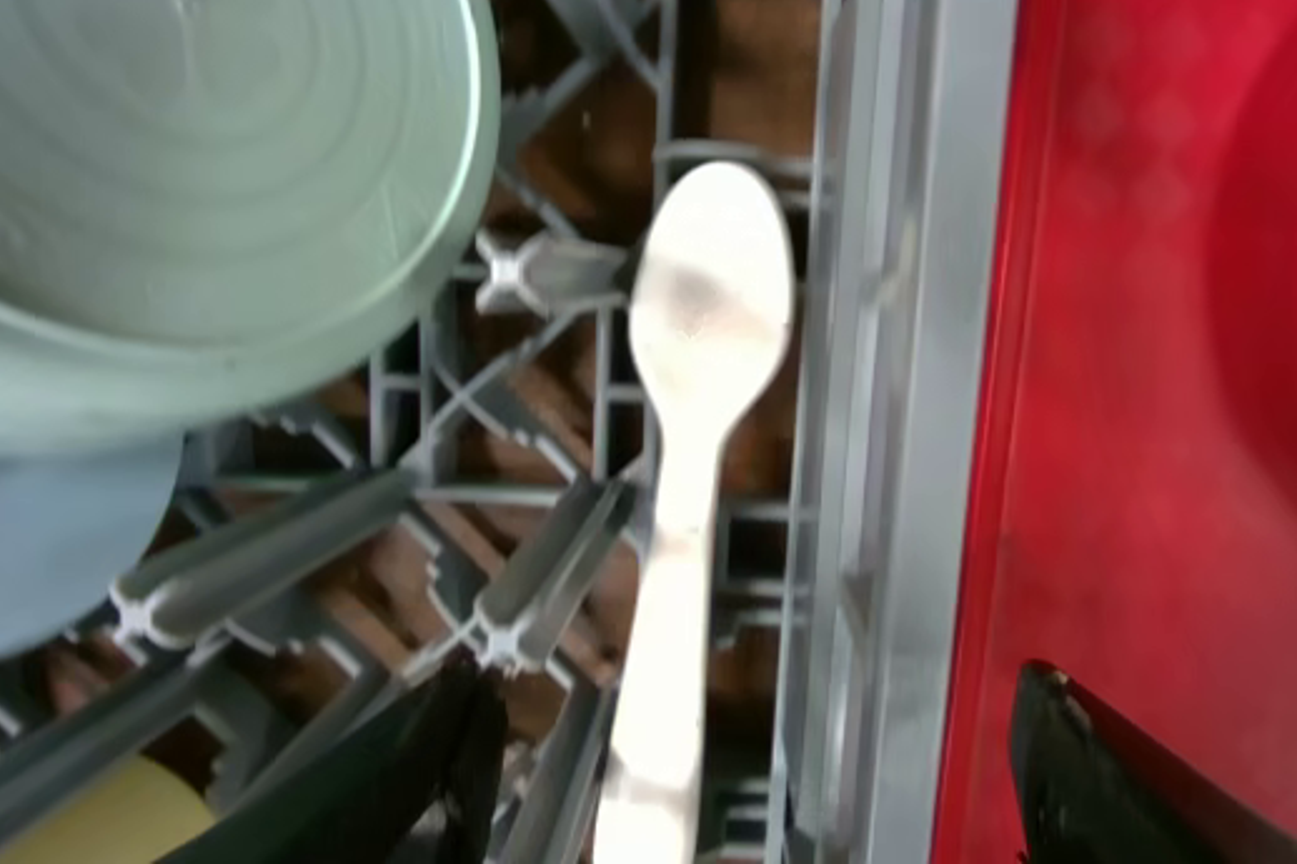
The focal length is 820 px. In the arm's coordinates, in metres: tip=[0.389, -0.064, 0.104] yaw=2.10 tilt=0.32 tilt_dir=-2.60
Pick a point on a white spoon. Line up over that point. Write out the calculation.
White spoon: pixel (714, 289)
Where the gripper would land: (755, 503)
Error right in the image ~ -0.009 m
Error up in the image ~ 0.049 m
Image right, in the arm's axes = (cos(yaw), sin(yaw)) = (cos(2.10), sin(2.10)) = (-0.505, 0.863)
Image up, in the arm's axes = (-sin(yaw), cos(yaw)) = (-0.863, -0.505)
Move = error right * image right + error up * image up = -0.009 * (-0.505, 0.863) + 0.049 * (-0.863, -0.505) = (-0.038, -0.033) m
Goal = tip + move = (0.389, -0.064) + (-0.038, -0.033) = (0.351, -0.097) m
Length of the move = sqrt((-0.038)**2 + (-0.033)**2) = 0.050 m
Lined up already (within 0.02 m)? 0.050 >= 0.02, so no
